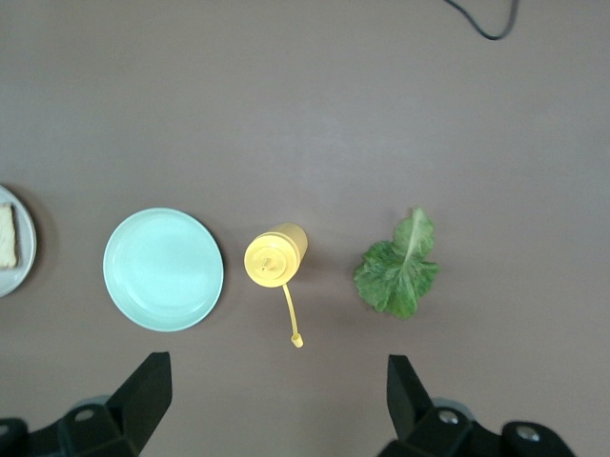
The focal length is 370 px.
Prompt: To wedge a folded napkin into the gap between the leaf and the yellow squeeze bottle near (274, 256), which side of the leaf should it go against, from the camera's view: left or right?
Response: left

Prompt: If the leaf were moved slightly leftward in the frame, would it get farther from the yellow squeeze bottle near (274, 256) in the image?
Response: no

